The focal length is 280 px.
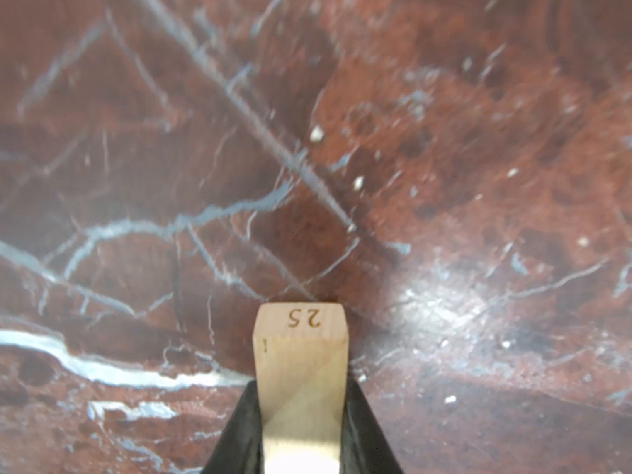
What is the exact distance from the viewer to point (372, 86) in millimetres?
65

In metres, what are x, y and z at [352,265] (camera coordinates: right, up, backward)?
(0.010, -0.008, -0.081)

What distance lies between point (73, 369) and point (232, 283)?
2.96 inches

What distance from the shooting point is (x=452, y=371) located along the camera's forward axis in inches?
3.66

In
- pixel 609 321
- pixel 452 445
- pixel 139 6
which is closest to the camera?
pixel 139 6

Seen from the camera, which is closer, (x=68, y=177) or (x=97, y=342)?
(x=68, y=177)

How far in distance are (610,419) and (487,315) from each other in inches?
2.37

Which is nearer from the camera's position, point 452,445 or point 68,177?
point 68,177

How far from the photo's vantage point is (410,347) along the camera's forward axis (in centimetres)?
9.0

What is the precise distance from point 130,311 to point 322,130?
0.270ft

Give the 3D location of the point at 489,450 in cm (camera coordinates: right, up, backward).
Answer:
(6.3, -7.3, -10.5)

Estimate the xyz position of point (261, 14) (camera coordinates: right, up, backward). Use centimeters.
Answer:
(-1.2, 4.6, -6.1)

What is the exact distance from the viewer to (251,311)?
0.289 feet

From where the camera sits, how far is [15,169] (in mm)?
75

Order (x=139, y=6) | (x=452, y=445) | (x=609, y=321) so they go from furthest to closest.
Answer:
(x=452, y=445) → (x=609, y=321) → (x=139, y=6)

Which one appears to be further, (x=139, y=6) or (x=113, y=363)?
(x=113, y=363)

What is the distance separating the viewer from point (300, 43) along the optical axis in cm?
6.3

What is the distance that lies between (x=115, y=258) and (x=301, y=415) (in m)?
0.07

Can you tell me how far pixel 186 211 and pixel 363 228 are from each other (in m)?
0.05

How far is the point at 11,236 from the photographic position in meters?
0.08

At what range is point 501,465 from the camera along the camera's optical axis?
0.11 meters

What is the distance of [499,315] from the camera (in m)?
0.09

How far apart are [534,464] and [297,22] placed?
0.16 m
